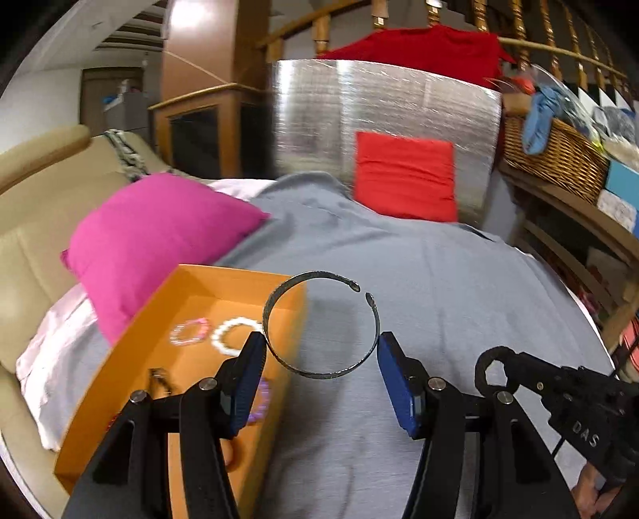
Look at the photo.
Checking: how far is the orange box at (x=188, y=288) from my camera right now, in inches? About 14 in.
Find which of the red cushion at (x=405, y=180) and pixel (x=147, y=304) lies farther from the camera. The red cushion at (x=405, y=180).
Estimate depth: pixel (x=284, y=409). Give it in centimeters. About 22 cm.
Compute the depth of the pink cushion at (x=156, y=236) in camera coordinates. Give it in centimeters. About 33 cm.
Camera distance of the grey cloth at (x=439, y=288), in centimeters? About 40 cm.
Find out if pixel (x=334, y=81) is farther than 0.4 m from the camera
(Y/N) Y.
